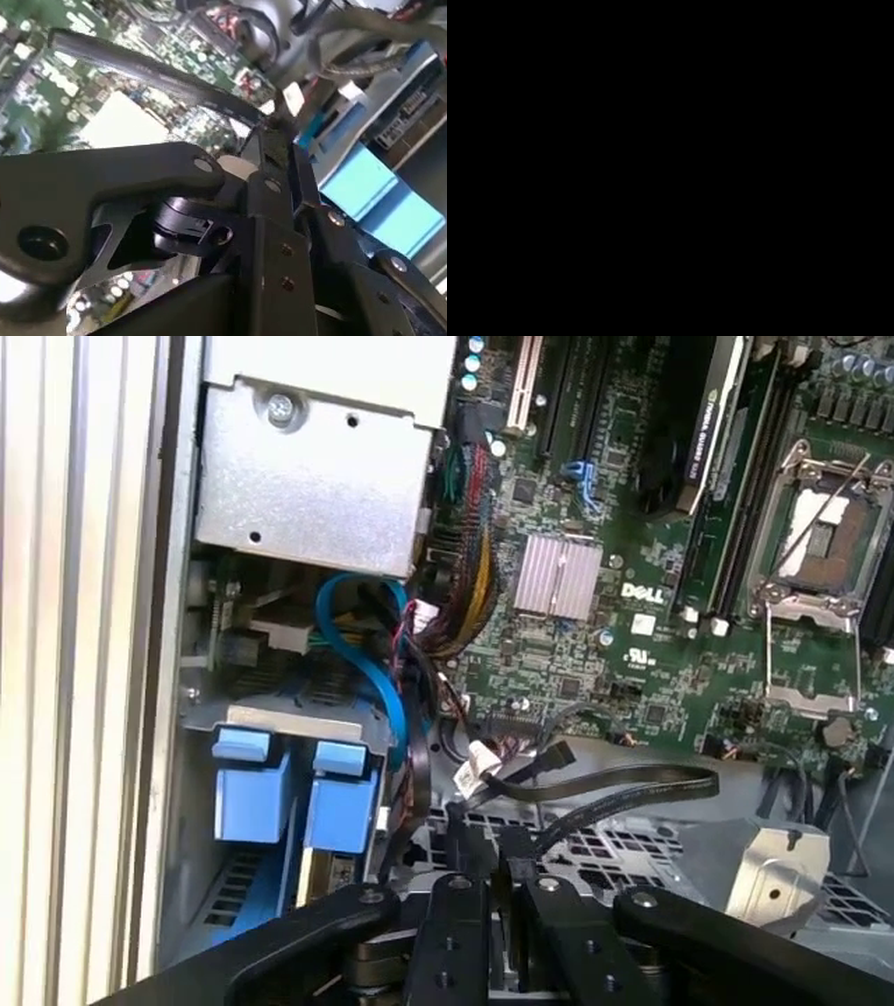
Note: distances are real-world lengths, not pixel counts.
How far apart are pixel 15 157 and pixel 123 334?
3.8 centimetres

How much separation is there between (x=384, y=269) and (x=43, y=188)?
0.254ft

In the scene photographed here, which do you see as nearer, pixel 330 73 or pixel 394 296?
pixel 394 296

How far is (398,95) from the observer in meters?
0.190

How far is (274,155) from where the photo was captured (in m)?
0.140

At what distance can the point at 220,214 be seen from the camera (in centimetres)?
10.7

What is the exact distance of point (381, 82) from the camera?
217 mm

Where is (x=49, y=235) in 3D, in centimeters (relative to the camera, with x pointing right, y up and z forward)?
(-2.7, -1.0, 7.3)

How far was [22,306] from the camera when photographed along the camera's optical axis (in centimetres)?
6.6

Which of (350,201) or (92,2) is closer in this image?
(350,201)

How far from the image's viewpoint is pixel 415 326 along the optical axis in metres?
0.100

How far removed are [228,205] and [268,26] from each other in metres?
0.212

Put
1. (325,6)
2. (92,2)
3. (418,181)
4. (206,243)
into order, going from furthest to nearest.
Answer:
(92,2) → (418,181) → (325,6) → (206,243)

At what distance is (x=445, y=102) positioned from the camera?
18.1cm

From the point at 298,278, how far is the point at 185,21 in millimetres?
251

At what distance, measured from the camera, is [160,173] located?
0.100 meters

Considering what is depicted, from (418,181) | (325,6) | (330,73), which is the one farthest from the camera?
(418,181)

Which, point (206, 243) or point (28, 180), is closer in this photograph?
point (28, 180)

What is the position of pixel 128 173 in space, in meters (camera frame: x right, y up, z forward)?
(-0.019, -0.001, 0.095)

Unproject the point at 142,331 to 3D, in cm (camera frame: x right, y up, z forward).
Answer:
(-1.2, -2.4, 6.9)

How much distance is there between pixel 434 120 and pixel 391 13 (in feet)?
0.223

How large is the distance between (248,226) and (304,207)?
0.110ft

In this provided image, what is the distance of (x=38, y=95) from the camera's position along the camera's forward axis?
1.065ft
